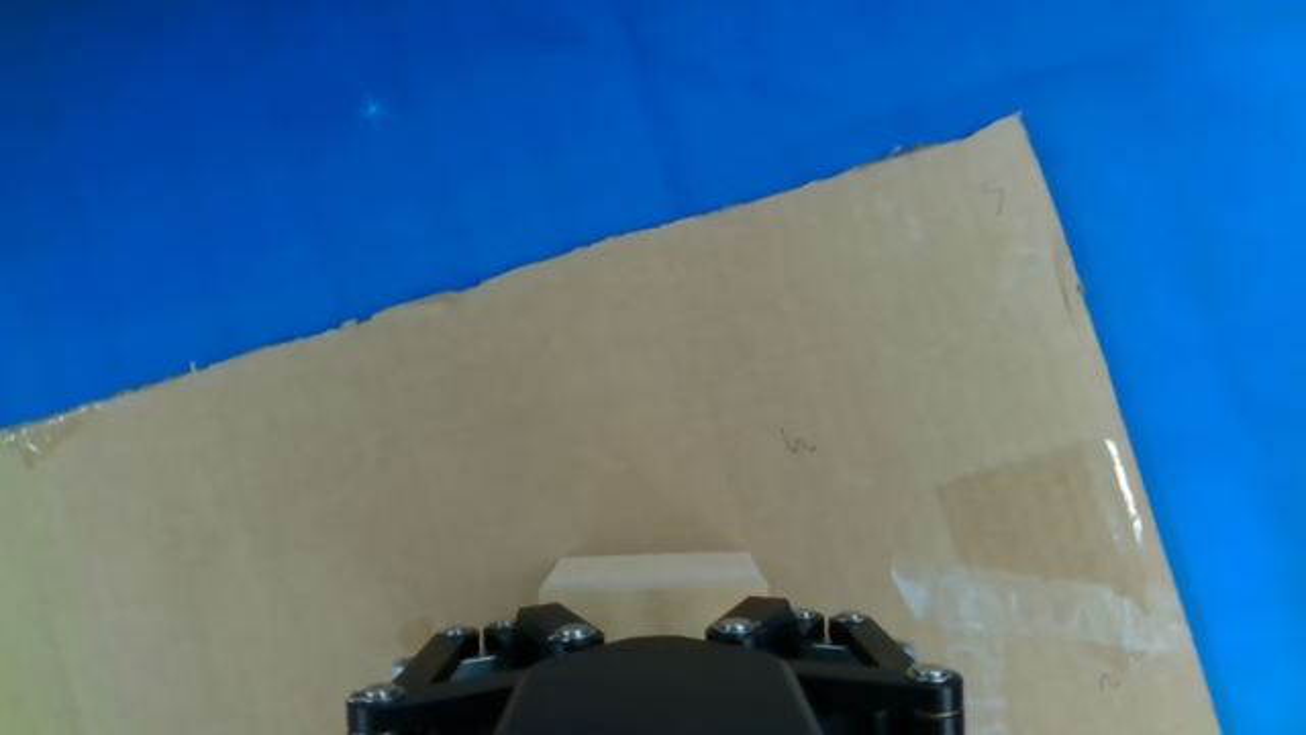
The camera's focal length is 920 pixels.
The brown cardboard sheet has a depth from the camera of 0.303 m.
